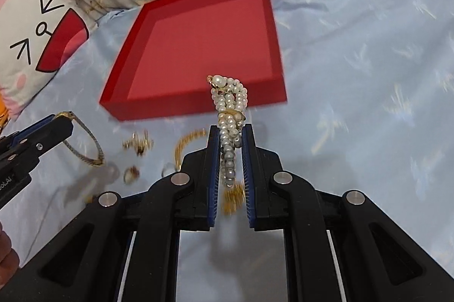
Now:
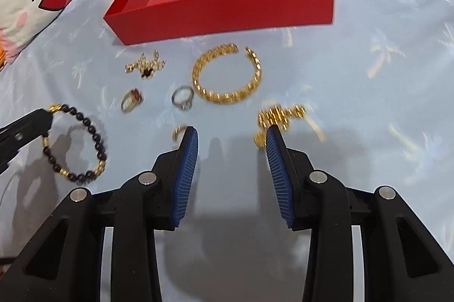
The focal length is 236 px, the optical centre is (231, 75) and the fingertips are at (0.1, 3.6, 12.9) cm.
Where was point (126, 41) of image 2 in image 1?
[120, 118]
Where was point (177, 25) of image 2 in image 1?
[161, 108]
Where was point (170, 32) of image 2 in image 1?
[155, 113]
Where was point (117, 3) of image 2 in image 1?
[108, 87]
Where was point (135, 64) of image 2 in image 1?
[130, 141]
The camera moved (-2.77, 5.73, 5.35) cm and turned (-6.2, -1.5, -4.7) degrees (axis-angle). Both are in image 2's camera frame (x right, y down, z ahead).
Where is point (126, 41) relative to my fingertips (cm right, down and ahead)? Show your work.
Match in image 1: (120, 118)
Lens distortion: too large to triangulate
Depth: about 25.8 cm
Right of the camera: about -12.5 cm
Down from the camera: about -4.1 cm
Offset = (right, down, depth) - fingertips = (-12.5, -4.1, 25.8) - (0.1, 3.6, 12.9) = (-12.6, -7.7, 12.9) cm
Would closing now pinch that exact spot? no
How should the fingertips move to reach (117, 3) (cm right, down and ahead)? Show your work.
Match in image 1: (108, 87)
Lens distortion: too large to triangulate
Depth: about 25.3 cm
Right of the camera: about -13.8 cm
Down from the camera: about -8.8 cm
Offset = (right, down, depth) - fingertips = (-13.8, -8.8, 25.3) - (0.1, 3.6, 12.9) = (-13.9, -12.4, 12.4) cm
Would closing now pinch that exact spot? no
